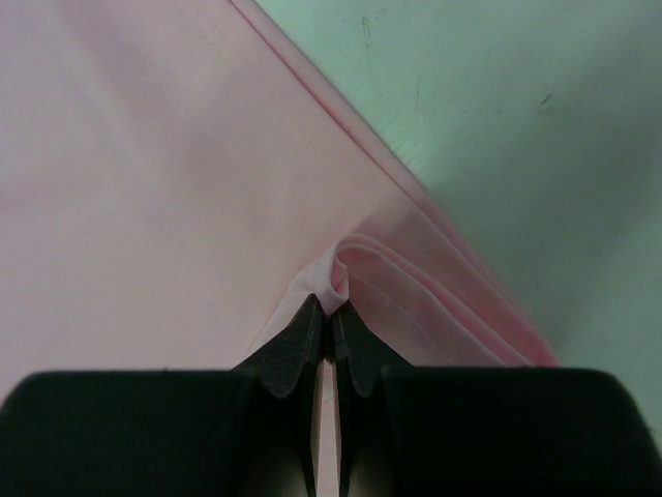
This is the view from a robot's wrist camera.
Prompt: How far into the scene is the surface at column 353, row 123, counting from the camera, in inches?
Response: 5.8 in, roughly.

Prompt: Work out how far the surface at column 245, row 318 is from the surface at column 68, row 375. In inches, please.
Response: I get 5.7 in.

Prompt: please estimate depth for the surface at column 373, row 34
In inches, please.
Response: About 5.6 in from the camera.

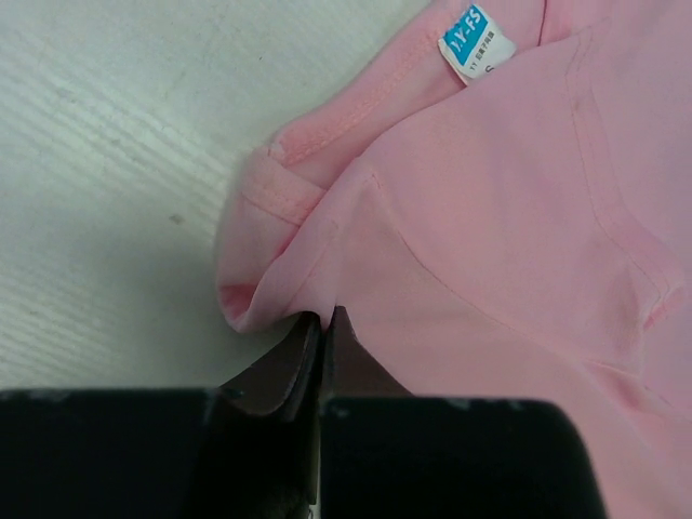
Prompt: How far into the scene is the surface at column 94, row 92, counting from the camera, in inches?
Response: 4.7 in, roughly.

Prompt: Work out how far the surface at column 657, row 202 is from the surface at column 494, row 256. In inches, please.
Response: I get 4.7 in.

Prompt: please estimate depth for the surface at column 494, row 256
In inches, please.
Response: About 7.1 in from the camera.

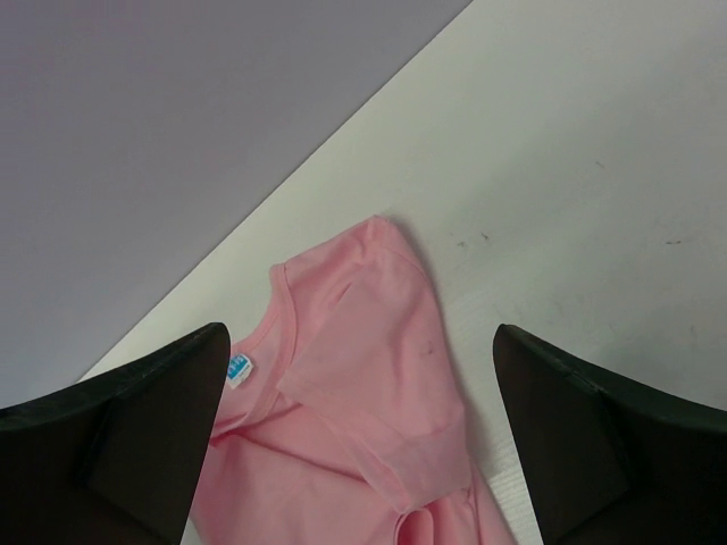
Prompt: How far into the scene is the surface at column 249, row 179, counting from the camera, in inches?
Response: 16.2 in, roughly.

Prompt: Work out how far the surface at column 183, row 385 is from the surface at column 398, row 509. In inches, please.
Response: I get 7.0 in.

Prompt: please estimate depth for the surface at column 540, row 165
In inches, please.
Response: About 11.2 in from the camera.

